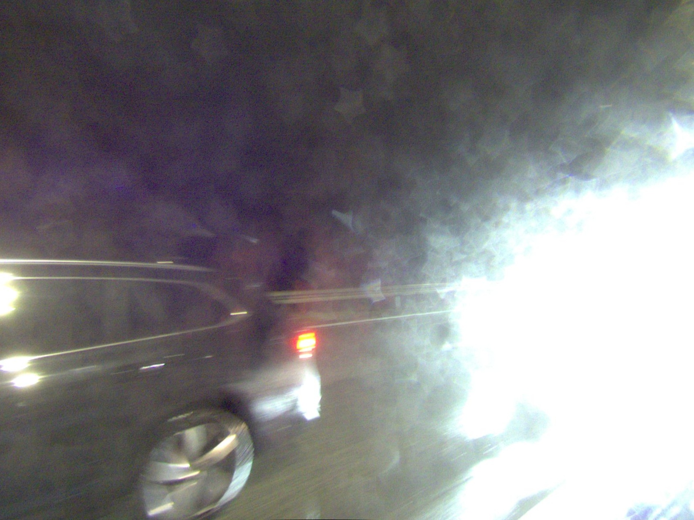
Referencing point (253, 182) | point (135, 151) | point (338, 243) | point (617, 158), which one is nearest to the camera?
point (135, 151)

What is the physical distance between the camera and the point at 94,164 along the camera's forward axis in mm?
13391

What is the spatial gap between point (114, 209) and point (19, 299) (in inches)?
502

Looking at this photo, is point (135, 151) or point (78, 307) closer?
point (78, 307)

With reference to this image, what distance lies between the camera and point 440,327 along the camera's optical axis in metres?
9.72

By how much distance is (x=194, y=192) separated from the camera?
13.5 metres

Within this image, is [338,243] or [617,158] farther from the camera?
[617,158]

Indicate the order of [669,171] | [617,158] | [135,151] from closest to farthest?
1. [135,151]
2. [669,171]
3. [617,158]

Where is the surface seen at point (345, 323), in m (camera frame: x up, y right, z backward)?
(-1.49, -0.05, -10.55)

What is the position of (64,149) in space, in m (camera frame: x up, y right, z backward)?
(3.15, -8.36, -12.24)

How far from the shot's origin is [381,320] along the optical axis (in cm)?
1122

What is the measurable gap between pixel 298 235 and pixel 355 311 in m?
10.3

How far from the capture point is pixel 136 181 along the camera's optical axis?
13.8 meters

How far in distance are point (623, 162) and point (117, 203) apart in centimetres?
5439

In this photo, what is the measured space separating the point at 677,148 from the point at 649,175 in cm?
1118

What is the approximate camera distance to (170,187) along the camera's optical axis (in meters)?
12.8

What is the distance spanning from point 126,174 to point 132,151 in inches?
27.9

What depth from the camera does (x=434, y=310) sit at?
42.5 feet

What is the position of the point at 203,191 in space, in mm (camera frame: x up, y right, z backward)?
(2137, -4679, -13698)

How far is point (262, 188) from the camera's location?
21086 millimetres

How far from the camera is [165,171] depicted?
40.1 ft

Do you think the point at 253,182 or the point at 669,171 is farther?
the point at 669,171

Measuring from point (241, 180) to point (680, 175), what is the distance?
40.1 metres
